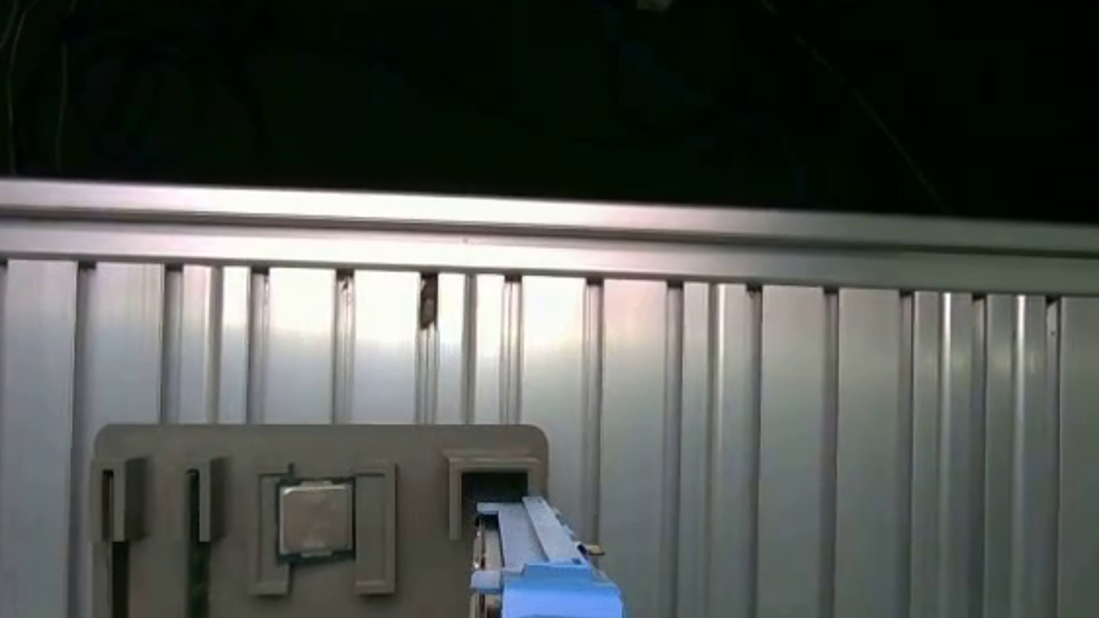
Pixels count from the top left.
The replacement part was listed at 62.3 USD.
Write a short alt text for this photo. A grey holder with a square chip and a blue part sits on a ridged metal surface.
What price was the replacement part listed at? 62.3 USD
How wide does the hand have to open to take the processor chip seen at (x=317, y=519) in millimeters? Format: JSON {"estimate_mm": 33}
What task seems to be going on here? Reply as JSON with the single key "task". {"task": "handling computer parts kept in a grey holder"}
Estimate depth: the grey holder tray seen at (x=163, y=472). [millimeters] Format: JSON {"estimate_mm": 348}
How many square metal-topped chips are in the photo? One
